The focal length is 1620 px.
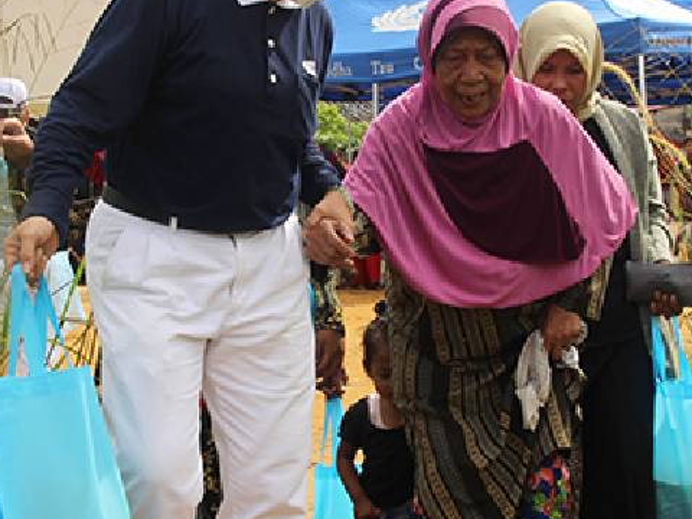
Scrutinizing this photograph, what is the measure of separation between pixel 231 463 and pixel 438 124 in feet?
3.75

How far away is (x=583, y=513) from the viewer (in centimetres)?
444

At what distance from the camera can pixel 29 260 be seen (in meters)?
3.23

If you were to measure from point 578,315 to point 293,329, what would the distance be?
3.08 feet

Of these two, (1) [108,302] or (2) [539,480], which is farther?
(2) [539,480]

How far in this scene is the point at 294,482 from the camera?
3.55m

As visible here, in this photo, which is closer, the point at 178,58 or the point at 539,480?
the point at 178,58

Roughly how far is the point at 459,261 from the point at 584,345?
0.52 meters

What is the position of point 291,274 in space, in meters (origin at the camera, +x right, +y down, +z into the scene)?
(-0.12, 0.03, 3.62)

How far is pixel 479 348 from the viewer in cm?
419

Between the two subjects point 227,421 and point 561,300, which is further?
point 561,300

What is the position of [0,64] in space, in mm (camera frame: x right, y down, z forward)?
(-854, -483, 4007)

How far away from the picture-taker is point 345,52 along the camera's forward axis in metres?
18.2

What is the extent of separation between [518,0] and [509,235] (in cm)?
1458

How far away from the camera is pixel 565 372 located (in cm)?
420

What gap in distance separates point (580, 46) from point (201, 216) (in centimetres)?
155

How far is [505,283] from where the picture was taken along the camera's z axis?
409cm

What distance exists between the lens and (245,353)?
3.52 m

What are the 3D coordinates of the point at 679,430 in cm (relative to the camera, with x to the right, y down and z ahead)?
(90, 46, 437)

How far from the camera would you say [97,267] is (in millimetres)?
3464

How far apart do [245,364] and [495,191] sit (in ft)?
3.05
